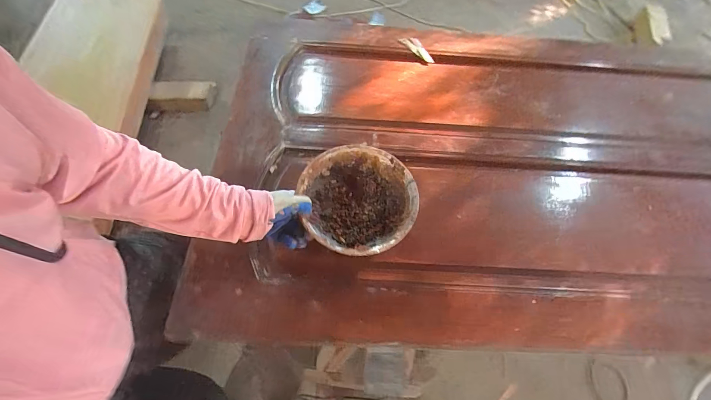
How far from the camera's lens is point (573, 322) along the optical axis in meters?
0.563

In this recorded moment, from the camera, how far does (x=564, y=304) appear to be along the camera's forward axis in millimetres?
581

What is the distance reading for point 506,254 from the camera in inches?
24.61

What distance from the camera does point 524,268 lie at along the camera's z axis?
24.12 inches

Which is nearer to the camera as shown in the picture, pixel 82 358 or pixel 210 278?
pixel 82 358

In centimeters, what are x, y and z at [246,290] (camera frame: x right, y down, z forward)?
(-18.4, 15.3, 55.9)

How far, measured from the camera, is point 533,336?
0.550 meters

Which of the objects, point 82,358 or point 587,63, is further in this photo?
point 587,63

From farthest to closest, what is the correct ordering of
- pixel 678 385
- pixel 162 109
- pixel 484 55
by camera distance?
pixel 162 109, pixel 678 385, pixel 484 55

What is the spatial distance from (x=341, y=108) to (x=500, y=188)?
0.401 m

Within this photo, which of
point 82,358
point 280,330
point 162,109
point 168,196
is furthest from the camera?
point 162,109

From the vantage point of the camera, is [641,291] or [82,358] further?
[641,291]

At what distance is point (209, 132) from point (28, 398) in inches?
62.75

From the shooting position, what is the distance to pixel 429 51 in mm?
915

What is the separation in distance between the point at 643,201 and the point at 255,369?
1.213m

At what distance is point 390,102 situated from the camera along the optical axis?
0.803m

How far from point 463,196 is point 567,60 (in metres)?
0.560

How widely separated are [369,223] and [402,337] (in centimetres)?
20.2

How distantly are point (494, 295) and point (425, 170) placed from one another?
0.925 feet

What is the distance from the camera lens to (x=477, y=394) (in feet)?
3.835

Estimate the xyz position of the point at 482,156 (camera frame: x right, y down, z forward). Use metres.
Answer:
(0.282, -0.096, 0.733)

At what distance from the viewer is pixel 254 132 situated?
72.5 cm

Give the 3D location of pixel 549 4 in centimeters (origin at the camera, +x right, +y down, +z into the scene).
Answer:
(130.1, -130.9, 222.2)
